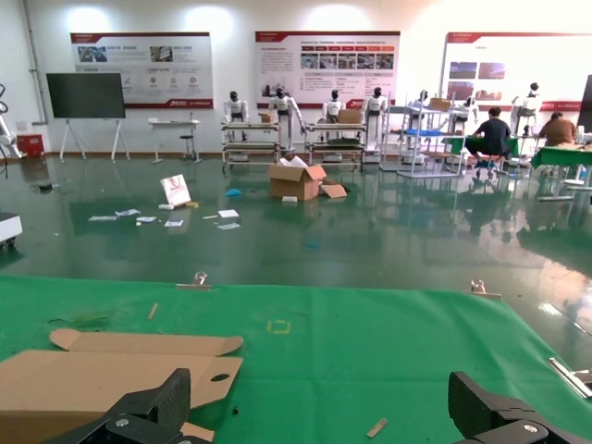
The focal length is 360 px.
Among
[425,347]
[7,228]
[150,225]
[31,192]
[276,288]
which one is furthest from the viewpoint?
[31,192]

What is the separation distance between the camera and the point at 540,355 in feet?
1.820

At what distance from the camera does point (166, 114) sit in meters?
7.237

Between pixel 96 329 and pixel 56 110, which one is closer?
pixel 96 329

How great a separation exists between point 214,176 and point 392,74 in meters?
4.013

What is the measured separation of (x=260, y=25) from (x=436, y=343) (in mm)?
7436

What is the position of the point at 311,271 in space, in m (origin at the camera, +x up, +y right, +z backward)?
(-0.371, 0.104, -2.856)

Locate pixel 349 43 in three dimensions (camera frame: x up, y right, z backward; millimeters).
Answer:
(3456, 975, -6867)

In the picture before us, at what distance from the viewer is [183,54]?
688.3 cm

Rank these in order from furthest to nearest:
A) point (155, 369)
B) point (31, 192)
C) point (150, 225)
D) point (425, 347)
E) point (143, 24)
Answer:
point (143, 24) → point (31, 192) → point (150, 225) → point (425, 347) → point (155, 369)

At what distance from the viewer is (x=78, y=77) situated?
22.437ft

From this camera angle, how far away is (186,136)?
7.395 m

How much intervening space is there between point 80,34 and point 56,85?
1063 mm

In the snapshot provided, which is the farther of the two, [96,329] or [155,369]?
[96,329]

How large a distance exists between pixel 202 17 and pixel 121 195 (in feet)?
13.287

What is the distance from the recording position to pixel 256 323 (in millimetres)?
638

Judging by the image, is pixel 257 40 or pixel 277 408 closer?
pixel 277 408

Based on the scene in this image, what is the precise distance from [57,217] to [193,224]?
1513mm

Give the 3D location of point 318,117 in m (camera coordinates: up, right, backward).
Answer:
(2.208, 0.428, -7.525)

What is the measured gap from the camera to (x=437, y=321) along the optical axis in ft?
2.128

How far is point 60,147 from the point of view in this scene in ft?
24.005

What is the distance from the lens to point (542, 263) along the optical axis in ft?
10.315

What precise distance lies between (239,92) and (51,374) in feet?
24.025
